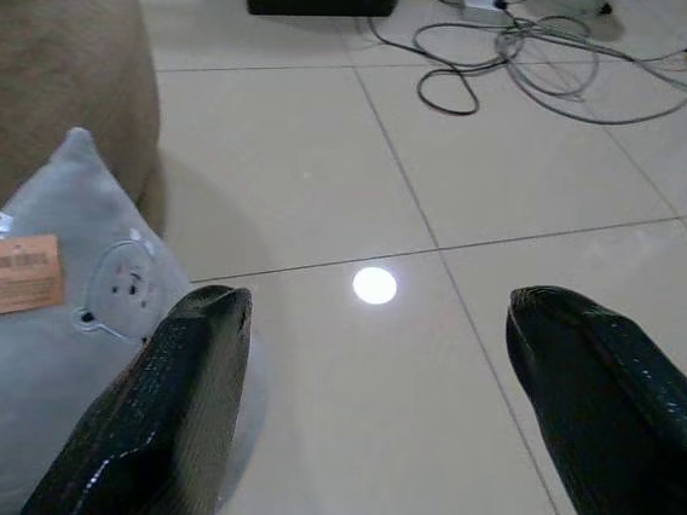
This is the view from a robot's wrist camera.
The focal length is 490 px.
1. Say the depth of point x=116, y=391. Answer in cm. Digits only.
6.3
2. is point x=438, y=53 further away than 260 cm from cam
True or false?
false
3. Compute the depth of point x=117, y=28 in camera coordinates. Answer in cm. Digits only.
50.4
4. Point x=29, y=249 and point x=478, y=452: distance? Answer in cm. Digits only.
58.9
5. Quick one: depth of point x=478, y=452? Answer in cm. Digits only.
67.1
